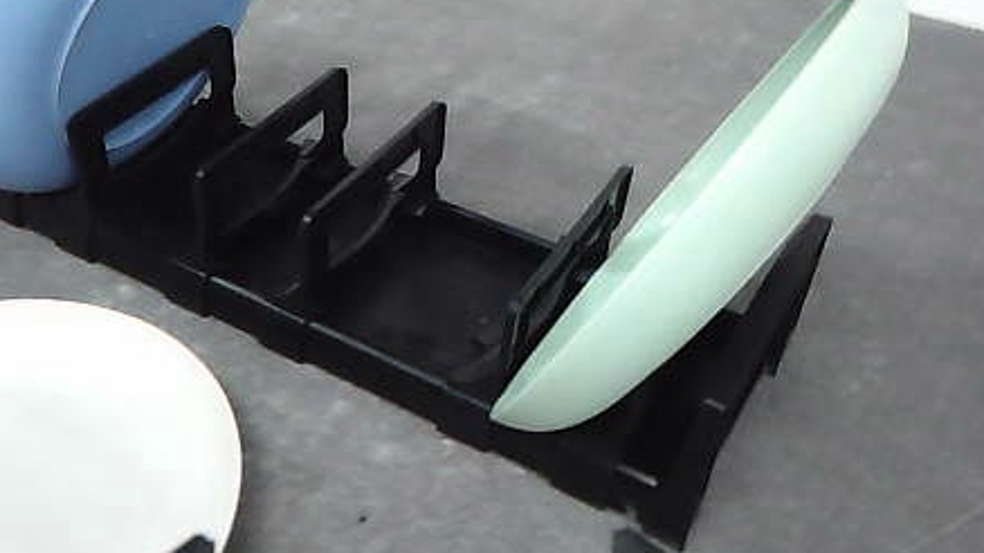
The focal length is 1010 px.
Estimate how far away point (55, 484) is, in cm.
39.4
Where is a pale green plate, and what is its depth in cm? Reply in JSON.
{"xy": [780, 147], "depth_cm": 26.4}
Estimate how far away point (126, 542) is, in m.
0.375
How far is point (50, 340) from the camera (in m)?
0.429
